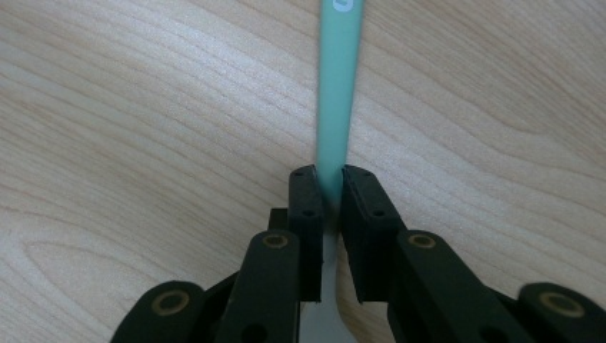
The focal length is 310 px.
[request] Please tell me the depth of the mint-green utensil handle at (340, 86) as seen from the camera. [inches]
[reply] around 3.6 inches
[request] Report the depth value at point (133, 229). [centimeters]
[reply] around 11.3 centimeters
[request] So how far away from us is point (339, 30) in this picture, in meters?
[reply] around 0.089 meters
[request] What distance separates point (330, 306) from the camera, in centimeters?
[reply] around 9.6 centimeters
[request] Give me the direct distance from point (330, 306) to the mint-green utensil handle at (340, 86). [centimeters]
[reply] around 6.7 centimeters
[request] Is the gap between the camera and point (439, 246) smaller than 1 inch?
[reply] no
